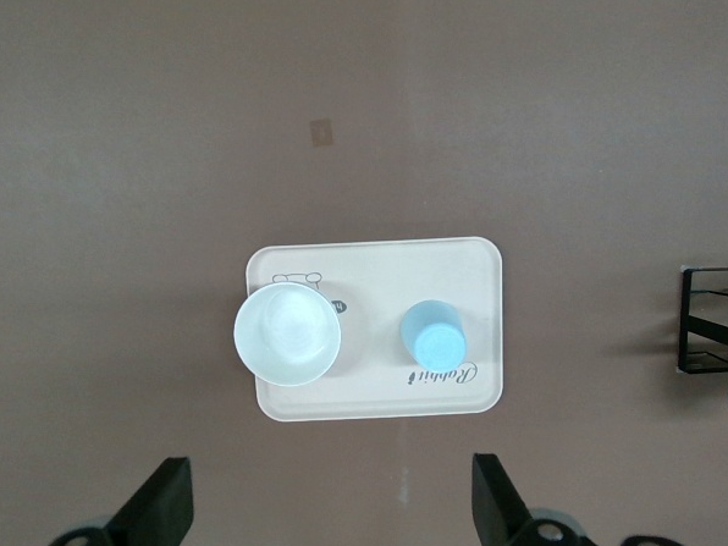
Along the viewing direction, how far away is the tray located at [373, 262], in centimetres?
~57.1 cm
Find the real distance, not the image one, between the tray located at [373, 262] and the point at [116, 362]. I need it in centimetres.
~34.6 cm
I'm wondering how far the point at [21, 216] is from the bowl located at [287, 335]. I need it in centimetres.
~35.2 cm
